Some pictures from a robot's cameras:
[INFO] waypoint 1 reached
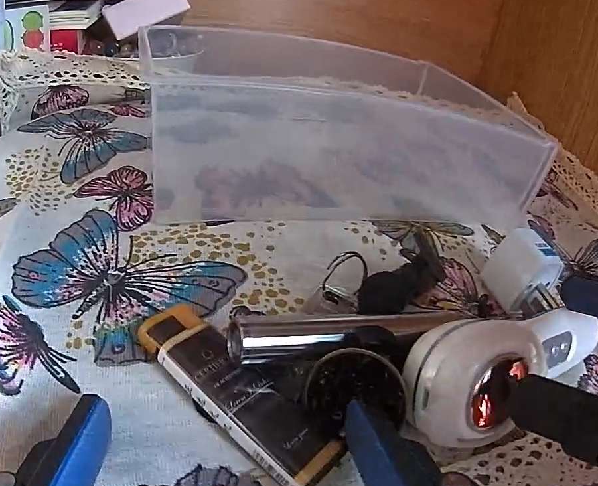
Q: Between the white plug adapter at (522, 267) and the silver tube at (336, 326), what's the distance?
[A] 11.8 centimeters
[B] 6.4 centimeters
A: A
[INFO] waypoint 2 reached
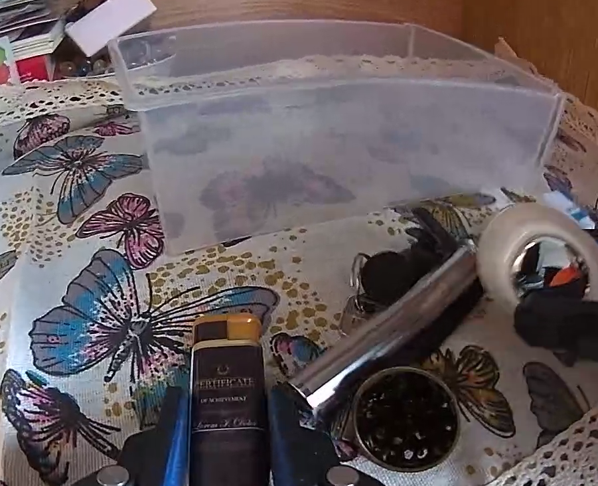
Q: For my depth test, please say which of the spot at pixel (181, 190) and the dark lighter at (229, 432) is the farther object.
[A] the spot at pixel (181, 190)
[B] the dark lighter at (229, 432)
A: A
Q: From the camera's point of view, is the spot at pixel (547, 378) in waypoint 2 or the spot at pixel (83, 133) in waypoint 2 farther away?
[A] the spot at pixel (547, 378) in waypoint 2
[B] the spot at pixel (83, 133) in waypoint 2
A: B
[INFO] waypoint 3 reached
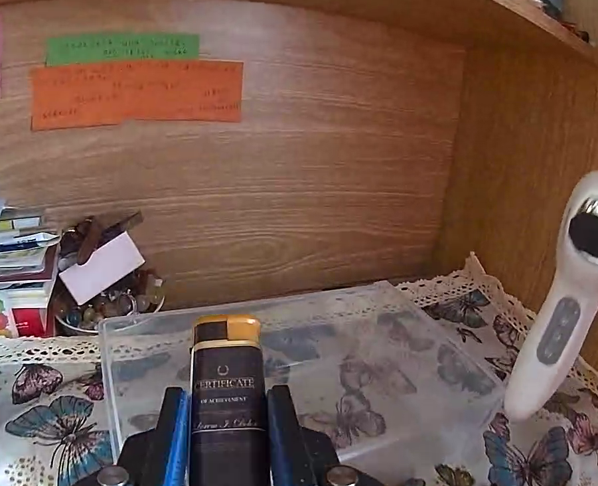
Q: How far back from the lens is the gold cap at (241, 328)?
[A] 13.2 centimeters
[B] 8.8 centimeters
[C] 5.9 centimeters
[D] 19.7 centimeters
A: A
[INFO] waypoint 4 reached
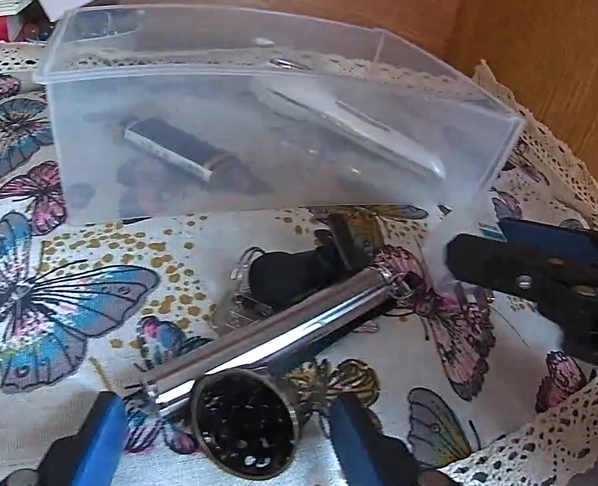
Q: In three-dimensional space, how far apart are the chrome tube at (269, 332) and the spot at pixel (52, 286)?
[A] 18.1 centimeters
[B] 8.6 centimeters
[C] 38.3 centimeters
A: B
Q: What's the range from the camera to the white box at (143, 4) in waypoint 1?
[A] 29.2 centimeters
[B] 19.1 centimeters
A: A
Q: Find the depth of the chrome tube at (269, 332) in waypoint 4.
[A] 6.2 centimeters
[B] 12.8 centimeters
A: B
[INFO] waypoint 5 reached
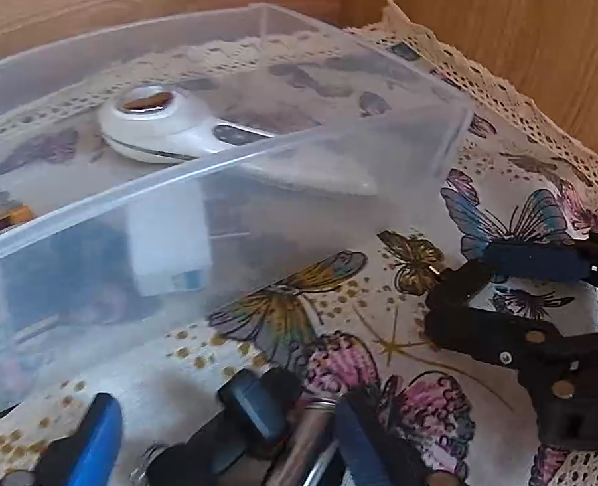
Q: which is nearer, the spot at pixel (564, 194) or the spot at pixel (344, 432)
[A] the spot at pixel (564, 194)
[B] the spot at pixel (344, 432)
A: B
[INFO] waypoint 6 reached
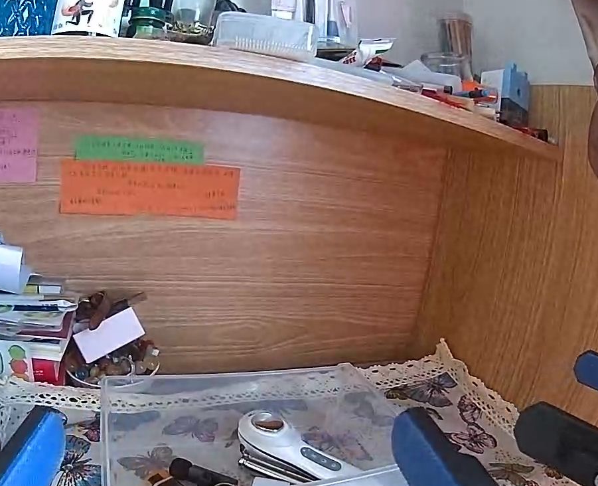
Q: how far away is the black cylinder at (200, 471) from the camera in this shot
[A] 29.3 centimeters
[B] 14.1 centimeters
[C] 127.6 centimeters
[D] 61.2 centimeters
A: A
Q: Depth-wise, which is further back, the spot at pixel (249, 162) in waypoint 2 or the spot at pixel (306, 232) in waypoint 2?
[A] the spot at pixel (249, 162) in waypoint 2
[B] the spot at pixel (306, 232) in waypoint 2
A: B
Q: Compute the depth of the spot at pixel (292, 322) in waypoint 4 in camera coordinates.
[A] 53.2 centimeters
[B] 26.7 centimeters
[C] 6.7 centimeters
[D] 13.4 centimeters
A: D
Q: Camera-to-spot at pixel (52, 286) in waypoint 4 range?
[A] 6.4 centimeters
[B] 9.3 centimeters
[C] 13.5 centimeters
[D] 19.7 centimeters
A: C
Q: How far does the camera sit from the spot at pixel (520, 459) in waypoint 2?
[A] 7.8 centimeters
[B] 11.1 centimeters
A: B
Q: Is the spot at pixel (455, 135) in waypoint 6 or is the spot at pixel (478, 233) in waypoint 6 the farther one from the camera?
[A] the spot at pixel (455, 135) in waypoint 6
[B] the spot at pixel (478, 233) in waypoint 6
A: B
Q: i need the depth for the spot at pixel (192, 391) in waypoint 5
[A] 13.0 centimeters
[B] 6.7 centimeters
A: A
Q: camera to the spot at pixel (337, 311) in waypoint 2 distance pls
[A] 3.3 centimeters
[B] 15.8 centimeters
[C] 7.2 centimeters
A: B
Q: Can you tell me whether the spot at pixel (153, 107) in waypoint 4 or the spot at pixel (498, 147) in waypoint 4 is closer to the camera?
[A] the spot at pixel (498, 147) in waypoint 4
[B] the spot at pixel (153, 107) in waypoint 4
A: B
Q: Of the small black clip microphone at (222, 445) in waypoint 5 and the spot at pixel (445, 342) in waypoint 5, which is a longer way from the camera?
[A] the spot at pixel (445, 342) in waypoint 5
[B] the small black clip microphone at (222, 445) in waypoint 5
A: A
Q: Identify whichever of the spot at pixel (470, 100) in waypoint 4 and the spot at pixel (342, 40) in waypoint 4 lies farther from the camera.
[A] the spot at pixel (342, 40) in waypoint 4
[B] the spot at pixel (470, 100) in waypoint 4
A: A
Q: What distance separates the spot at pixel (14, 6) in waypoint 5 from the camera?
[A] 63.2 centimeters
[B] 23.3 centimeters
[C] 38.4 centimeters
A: B
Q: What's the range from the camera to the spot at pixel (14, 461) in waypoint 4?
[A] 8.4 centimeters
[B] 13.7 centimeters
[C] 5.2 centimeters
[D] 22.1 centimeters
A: A
